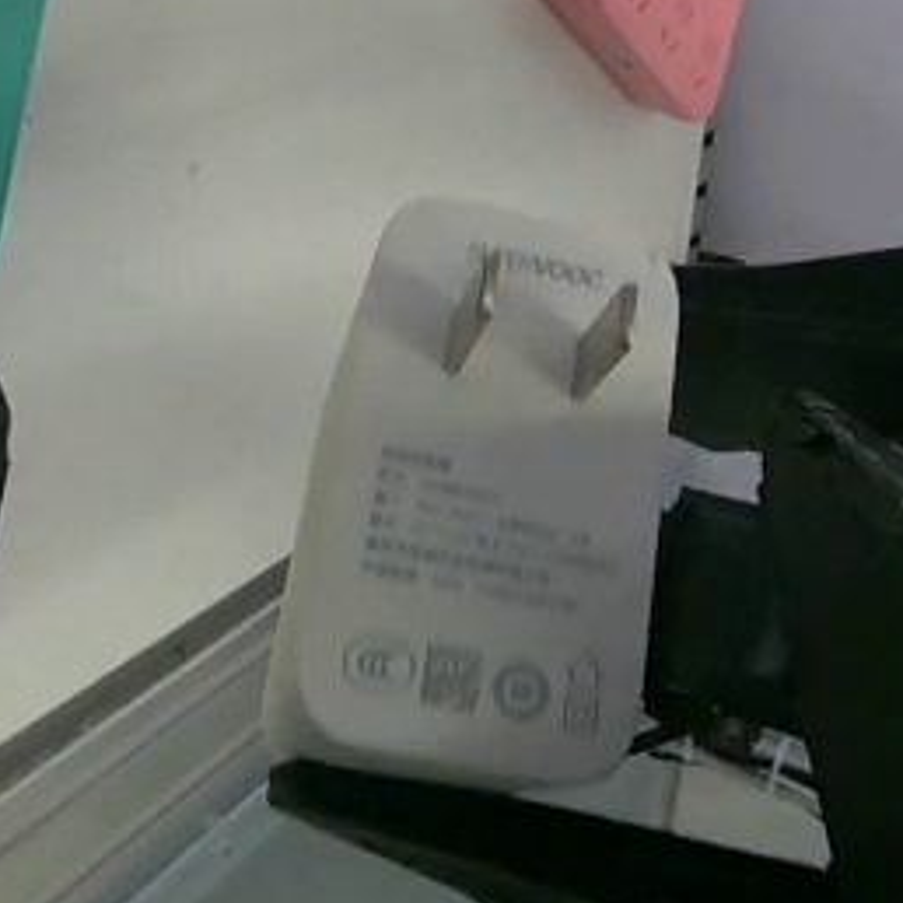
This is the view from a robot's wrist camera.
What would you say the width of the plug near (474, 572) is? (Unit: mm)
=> 33 mm
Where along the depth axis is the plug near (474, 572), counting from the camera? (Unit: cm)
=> 12.4 cm
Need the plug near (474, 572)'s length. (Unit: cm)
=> 5.3 cm
